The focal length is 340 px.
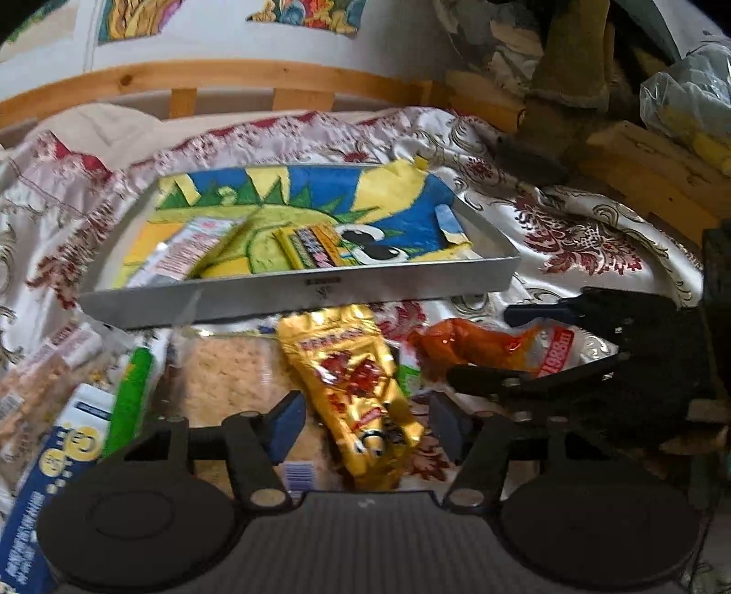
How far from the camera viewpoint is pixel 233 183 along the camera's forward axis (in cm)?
37.7

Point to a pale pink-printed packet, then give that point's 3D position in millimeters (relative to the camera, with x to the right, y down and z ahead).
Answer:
(192, 247), at (-157, -62, 268)

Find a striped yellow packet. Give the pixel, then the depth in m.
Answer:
[311,247], 0.277 m

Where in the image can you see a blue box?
[50, 494]

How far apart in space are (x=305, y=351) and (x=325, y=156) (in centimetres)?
39.7

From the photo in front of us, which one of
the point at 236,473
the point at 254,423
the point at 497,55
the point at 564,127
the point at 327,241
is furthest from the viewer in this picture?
the point at 497,55

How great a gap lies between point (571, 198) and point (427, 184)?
196mm

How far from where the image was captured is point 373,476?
0.15 metres

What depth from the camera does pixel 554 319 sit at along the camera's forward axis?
0.21 m

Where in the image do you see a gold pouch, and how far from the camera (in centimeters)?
(361,389), 17.2 centimeters

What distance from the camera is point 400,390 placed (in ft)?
0.65

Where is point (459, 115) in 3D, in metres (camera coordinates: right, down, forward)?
(0.170, -0.378, 0.539)

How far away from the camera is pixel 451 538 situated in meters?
0.05

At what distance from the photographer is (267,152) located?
448mm

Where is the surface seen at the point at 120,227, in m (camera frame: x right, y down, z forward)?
(-0.241, -0.087, 0.256)

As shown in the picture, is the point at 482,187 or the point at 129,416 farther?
the point at 482,187

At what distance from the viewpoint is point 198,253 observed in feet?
0.86

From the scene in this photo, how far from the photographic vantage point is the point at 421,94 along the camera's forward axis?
24.86 inches

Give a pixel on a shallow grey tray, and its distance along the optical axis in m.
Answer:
(302,297), 0.226 m

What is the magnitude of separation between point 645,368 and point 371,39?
765 millimetres

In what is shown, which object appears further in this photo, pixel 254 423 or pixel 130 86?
pixel 130 86

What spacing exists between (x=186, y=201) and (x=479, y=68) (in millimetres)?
606
